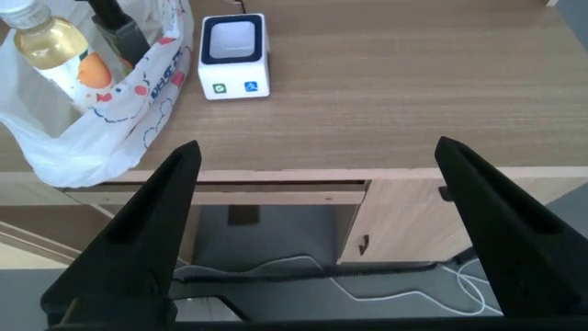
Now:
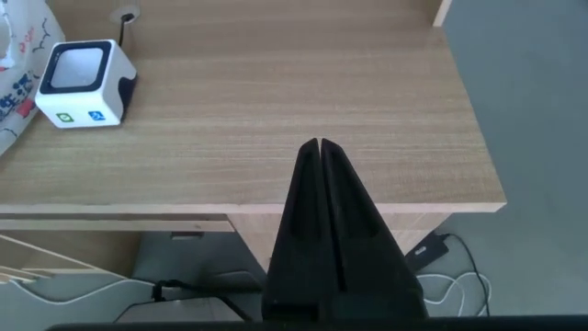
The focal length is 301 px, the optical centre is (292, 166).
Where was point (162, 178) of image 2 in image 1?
[325, 145]
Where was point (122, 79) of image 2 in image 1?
[267, 53]
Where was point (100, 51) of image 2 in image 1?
[251, 24]
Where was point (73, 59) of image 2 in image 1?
[224, 32]
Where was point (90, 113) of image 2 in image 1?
[246, 84]
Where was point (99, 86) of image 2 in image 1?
[260, 57]
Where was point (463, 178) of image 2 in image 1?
out of view
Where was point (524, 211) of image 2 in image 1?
[574, 196]
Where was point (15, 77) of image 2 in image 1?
[176, 49]
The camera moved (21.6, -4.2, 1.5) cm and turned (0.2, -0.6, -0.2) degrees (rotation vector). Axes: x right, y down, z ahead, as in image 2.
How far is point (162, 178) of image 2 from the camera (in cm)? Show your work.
Match in image 1: (325, 145)
Lens distortion: small
Corrected for the turn = (325, 145) rotated by (-0.2, 0.6, 0.2) degrees = (328, 146)
Disparity in x = 328 - 162 = 166 px
Pixels from centre = 328 - 292 = 36 px
Depth = (focal length * move right - pixels from centre * move ahead) / disparity = (301 * 21.6 - 36 * 1.5) / 166 = (6501.6 - 54) / 166 = 6447.6 / 166 = 38.8 cm
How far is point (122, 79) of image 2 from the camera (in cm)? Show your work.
Match in image 1: (267, 53)
Lens distortion: small
Corrected for the turn = (267, 53) rotated by (-0.2, 0.6, 0.2) degrees = (271, 54)
Disparity in x = 271 - 122 = 149 px
Pixels from centre = 271 - 292 = -21 px
Depth = (focal length * move right - pixels from centre * move ahead) / disparity = (301 * 21.6 - (-21) * 1.5) / 149 = (6501.6 - (-31.5)) / 149 = 6533.1 / 149 = 43.8 cm
